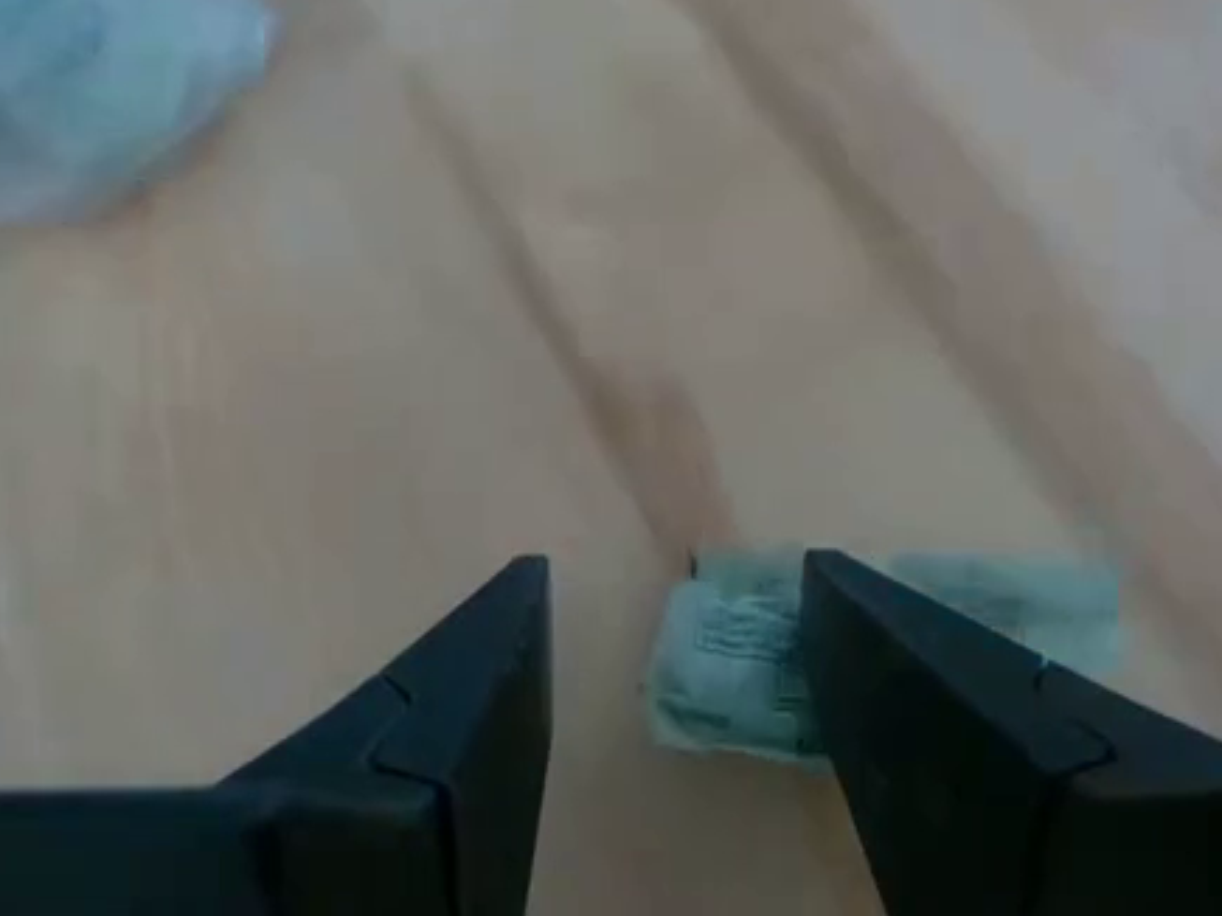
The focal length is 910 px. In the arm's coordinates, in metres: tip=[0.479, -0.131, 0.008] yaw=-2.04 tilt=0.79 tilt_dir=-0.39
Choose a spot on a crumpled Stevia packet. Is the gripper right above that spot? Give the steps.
Crumpled Stevia packet: pixel (745, 664)
Going straight down, the gripper lands at: (670, 587)
Error right in the picture ~ 0.009 m
Error up in the picture ~ -0.010 m
Picture right, in the arm's axes = (cos(yaw), sin(yaw)) = (cos(-2.04), sin(-2.04)) = (-0.452, -0.892)
Picture up, in the arm's axes = (-sin(yaw), cos(yaw)) = (0.892, -0.452)
Move = error right * picture right + error up * picture up = 0.009 * (-0.452, -0.892) + (-0.010) * (0.892, -0.452) = (-0.013, -0.004) m
Goal = tip + move = (0.479, -0.131) + (-0.013, -0.004) = (0.466, -0.135) m
Distance to move = sqrt((-0.013)**2 + (-0.004)**2) = 0.014 m
Lined up (within 0.02 m)? 0.014 < 0.02, so yes
